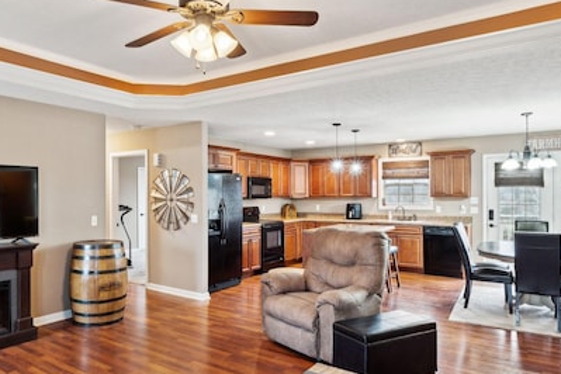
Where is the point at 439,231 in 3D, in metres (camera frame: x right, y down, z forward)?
(2.68, 0.77, 7.48)

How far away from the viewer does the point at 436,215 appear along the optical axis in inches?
324

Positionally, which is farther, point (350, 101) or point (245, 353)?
point (350, 101)

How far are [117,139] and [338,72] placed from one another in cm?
411

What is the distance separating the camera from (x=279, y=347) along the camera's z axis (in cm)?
385

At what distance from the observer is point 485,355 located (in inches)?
152

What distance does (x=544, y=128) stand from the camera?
703 cm

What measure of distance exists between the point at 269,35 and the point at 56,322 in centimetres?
381

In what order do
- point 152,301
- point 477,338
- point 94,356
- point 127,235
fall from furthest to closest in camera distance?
point 127,235 → point 152,301 → point 477,338 → point 94,356

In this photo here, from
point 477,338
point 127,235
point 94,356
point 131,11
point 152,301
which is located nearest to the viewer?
point 131,11

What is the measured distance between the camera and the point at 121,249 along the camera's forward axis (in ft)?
14.9

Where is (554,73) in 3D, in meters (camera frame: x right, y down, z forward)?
(2.32, -0.96, 3.90)

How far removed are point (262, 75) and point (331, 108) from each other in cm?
118

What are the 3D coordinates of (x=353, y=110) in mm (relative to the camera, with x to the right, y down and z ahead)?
(861, -924, 5223)

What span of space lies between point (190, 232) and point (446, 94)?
11.5 feet

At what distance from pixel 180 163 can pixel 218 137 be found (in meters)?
1.67

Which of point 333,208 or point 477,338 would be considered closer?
point 477,338

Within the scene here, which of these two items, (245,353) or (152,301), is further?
(152,301)

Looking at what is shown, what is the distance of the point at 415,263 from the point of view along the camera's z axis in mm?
7705

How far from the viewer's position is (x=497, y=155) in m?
7.63

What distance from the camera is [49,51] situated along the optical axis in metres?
3.66

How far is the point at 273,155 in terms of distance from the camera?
9.05 meters

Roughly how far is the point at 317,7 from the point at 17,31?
239 centimetres
